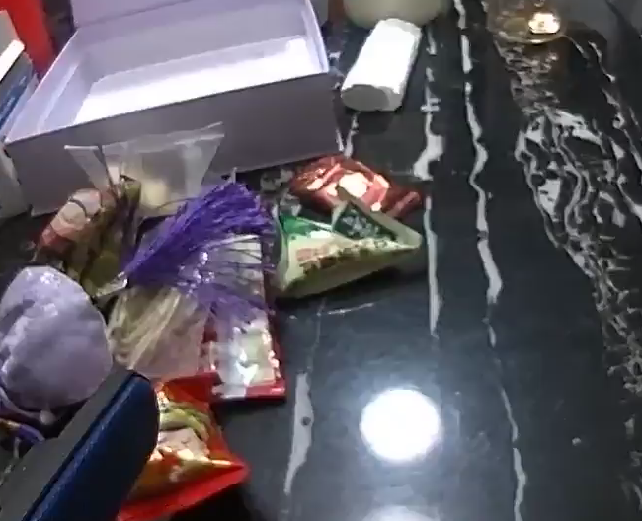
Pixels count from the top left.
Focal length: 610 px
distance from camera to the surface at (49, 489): 3.2in.
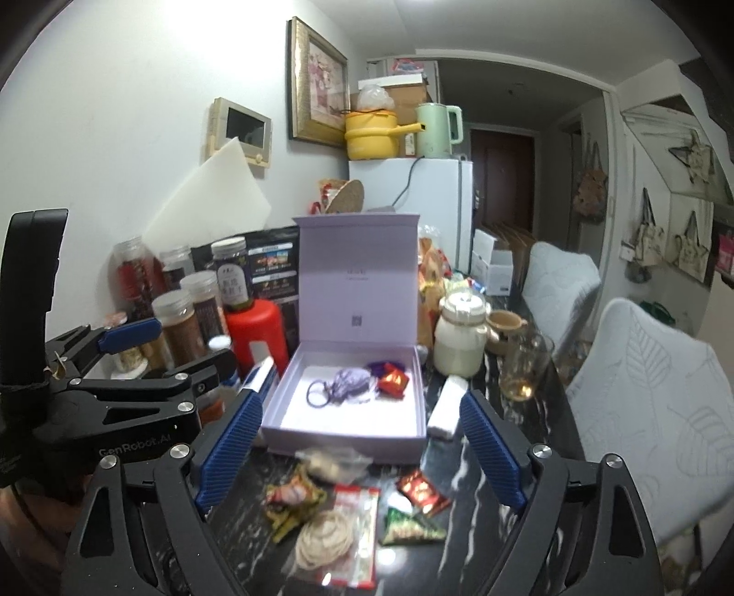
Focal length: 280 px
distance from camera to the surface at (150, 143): 13.8in.
